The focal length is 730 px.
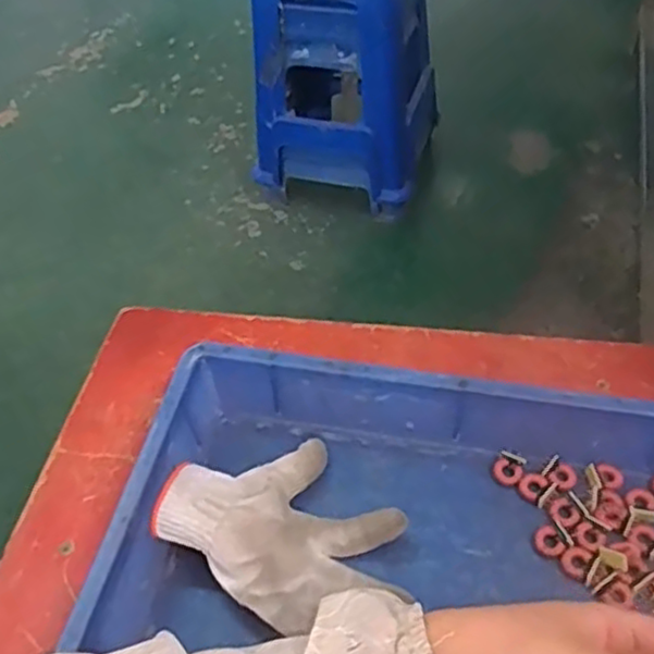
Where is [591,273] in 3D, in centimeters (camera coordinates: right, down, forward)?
(58.6, -11.8, 161.2)

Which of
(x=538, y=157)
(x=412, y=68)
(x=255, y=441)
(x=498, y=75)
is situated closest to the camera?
(x=255, y=441)

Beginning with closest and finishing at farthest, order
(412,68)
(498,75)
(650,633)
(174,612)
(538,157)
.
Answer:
(650,633) → (174,612) → (412,68) → (538,157) → (498,75)

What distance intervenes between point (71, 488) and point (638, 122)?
1758 mm

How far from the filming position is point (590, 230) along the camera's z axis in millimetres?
1746

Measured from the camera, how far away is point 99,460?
2.028ft

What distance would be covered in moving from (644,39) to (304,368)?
2.00m

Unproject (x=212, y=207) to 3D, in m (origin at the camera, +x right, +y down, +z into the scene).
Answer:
(-0.297, -0.312, 1.907)

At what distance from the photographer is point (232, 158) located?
2.04 m

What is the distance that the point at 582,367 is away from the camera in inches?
25.66

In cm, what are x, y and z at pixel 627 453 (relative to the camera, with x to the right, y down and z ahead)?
(22.9, 9.6, 55.7)

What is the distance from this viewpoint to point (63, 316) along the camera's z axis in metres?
1.72

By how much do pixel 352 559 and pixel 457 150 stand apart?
70.61 inches

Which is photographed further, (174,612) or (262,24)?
(262,24)

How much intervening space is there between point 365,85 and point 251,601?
52.99 inches

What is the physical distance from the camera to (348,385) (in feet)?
1.86

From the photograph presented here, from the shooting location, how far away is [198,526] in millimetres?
501

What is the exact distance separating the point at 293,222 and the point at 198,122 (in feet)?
1.79

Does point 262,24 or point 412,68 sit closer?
point 262,24

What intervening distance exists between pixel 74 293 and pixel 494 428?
1.41m

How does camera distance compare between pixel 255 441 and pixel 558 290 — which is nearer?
pixel 255 441

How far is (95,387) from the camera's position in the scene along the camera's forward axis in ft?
2.18

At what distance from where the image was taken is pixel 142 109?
2239 millimetres
